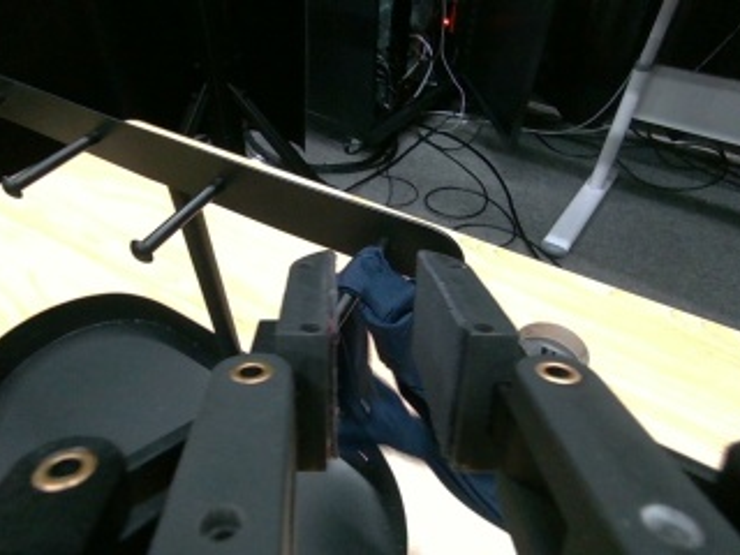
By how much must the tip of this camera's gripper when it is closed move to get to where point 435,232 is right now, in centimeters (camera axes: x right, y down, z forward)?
(1.7, -1.9, 3.0)

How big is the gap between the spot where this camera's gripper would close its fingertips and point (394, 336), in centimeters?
2.3

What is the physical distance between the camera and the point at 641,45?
1586 mm

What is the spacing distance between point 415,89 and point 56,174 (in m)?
1.496

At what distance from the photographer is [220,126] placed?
4.772ft

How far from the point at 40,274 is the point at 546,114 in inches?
74.54

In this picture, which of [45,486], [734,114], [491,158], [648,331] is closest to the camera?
[45,486]

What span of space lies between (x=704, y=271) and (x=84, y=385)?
1.477 metres

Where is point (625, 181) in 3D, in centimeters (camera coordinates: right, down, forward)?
(80.3, -30.3, 164.0)

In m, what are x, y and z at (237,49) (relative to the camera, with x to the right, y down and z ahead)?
(-0.377, -0.644, 1.392)

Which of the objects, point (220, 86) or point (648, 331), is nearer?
point (648, 331)

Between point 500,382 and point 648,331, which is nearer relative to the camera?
point 500,382

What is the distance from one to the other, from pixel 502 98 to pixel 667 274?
67.9cm

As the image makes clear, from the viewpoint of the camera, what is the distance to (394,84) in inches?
68.36

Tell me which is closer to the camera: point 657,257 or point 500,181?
point 657,257

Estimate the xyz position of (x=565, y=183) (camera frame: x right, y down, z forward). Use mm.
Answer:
(614, -296, 1632)

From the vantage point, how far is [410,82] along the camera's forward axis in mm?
1801

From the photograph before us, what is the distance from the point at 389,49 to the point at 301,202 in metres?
1.650

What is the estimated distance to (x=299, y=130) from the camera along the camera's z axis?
1486mm

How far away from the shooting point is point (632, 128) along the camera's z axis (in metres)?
1.835

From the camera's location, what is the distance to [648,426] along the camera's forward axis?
12.46 inches

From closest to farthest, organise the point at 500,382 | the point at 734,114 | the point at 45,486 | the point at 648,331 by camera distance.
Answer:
1. the point at 45,486
2. the point at 500,382
3. the point at 648,331
4. the point at 734,114

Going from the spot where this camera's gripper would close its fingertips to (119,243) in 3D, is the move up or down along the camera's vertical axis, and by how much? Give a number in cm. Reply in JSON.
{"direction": "up", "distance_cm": 3.6}

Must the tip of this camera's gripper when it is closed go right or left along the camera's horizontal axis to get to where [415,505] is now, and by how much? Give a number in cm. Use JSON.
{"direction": "right", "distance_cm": 2.4}

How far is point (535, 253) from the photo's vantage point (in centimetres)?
139.4

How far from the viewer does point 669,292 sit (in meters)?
1.301

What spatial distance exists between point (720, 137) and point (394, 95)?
947mm
